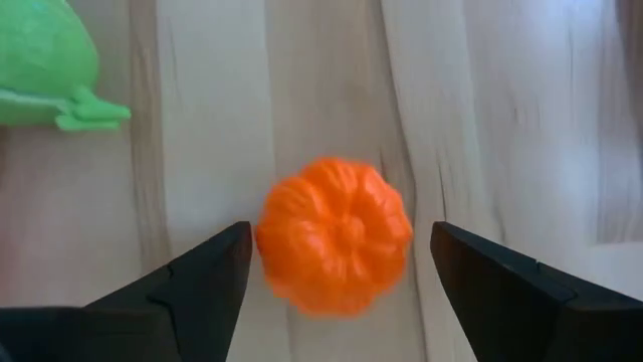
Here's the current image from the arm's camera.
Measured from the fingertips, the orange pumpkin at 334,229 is 0.6 cm away.
